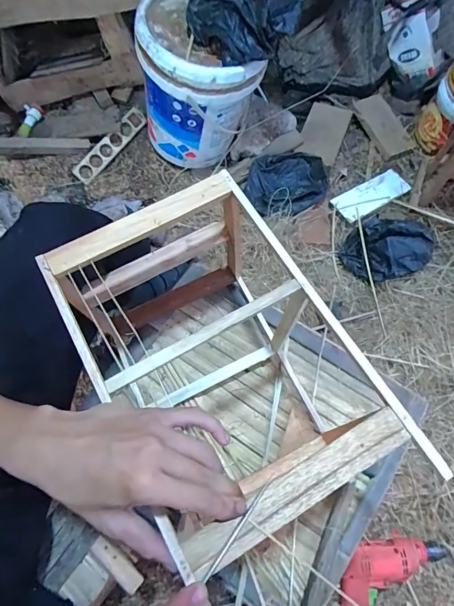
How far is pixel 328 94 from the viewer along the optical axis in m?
1.22

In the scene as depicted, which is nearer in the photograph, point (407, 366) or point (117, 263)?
point (117, 263)

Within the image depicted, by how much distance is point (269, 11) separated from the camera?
0.77 metres

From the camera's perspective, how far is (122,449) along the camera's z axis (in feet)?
0.88

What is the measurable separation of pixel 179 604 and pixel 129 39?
3.889 feet

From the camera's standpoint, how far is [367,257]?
39.84 inches

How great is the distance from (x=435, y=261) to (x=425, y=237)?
0.338ft

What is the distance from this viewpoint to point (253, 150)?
1.14 m

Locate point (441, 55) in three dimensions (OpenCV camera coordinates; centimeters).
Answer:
(65.6, -75.5, 117.7)

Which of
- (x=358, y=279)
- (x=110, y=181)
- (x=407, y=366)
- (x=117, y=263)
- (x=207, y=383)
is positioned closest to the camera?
(x=117, y=263)

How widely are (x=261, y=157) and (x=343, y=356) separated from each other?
72.2cm

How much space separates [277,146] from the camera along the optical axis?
3.734 feet

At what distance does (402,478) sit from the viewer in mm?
829

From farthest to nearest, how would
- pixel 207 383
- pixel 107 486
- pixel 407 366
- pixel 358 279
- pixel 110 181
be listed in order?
pixel 110 181, pixel 358 279, pixel 407 366, pixel 207 383, pixel 107 486

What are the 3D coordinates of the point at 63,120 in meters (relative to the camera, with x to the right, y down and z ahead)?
(-0.473, -0.527, 1.114)

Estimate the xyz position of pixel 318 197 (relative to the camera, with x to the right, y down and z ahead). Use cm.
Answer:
(24.9, -28.9, 105.2)

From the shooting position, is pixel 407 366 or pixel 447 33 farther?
pixel 447 33

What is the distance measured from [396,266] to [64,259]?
2.791 ft

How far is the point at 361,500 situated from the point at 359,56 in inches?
50.49

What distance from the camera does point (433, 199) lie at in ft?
3.55

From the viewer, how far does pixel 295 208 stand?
103.1cm

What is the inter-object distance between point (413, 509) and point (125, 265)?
2.563 feet
